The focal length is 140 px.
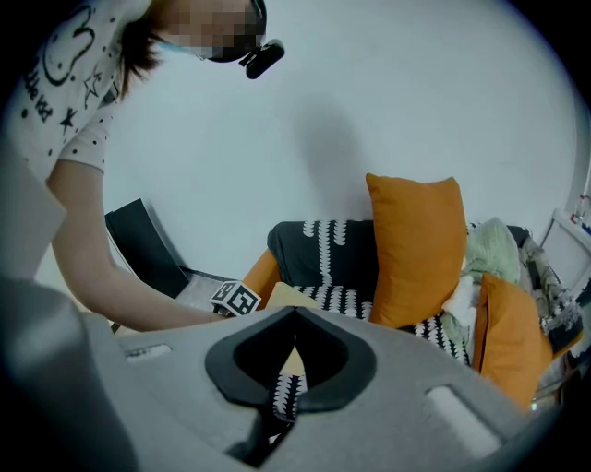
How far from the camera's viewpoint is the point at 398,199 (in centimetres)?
32.0

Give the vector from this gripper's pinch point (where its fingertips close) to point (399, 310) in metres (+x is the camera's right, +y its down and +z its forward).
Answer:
(0.323, 0.170, 0.240)

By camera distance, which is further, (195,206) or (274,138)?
(195,206)

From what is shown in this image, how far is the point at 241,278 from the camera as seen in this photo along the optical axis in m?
1.060

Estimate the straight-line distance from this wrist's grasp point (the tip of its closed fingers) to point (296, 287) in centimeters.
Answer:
59.3

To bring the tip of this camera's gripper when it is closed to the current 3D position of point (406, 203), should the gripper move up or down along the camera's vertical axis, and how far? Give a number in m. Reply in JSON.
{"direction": "up", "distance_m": 0.145}

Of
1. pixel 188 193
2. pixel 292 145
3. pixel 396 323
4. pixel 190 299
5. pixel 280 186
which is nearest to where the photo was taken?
pixel 396 323

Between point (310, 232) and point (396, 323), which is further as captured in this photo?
point (310, 232)

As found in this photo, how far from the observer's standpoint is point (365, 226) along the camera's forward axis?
1.674ft

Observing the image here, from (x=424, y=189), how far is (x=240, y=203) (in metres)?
0.744

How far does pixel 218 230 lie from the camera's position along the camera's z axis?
83.6cm

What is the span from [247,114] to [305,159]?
30.3 cm

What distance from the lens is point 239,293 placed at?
26.2 cm

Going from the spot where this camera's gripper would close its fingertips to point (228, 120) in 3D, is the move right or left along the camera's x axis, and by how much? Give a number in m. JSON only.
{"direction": "left", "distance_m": 0.283}

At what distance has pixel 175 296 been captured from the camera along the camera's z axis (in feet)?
3.911

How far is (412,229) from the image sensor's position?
312mm

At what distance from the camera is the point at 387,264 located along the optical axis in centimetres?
35.4

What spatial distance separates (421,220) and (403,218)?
0.182 feet

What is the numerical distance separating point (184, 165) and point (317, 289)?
39.90 inches

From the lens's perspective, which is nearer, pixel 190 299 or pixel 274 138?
pixel 274 138

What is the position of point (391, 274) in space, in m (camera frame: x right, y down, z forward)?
(0.266, 0.103, 0.347)

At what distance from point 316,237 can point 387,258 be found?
0.284 m

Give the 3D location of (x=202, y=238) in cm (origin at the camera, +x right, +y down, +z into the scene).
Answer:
(-70.4, 0.4, 94.0)

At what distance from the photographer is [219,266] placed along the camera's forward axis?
108.0 cm

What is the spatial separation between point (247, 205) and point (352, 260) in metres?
0.547

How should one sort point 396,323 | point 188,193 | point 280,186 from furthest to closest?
1. point 188,193
2. point 280,186
3. point 396,323

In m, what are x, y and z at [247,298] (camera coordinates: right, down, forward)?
(-0.102, 0.125, 0.267)
